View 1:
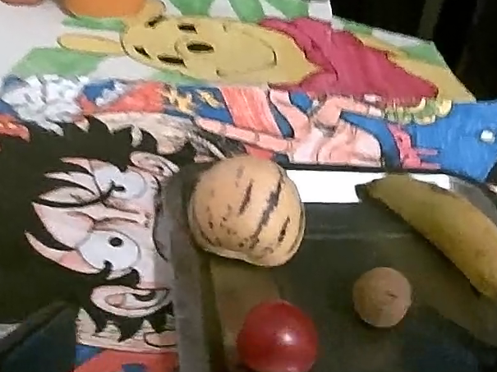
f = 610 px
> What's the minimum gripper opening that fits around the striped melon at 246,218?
About 5.4 cm.
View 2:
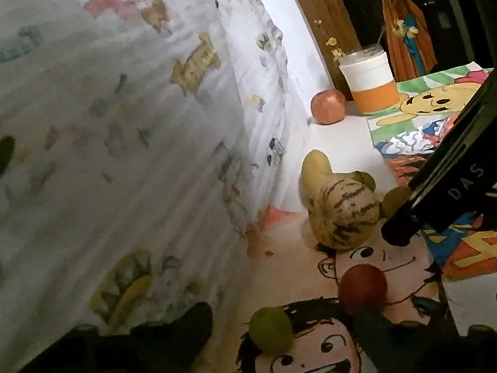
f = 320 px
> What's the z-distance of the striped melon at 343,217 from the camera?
Roughly 21.6 cm from the viewpoint.
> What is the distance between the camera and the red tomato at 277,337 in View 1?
Approximately 22.8 cm.
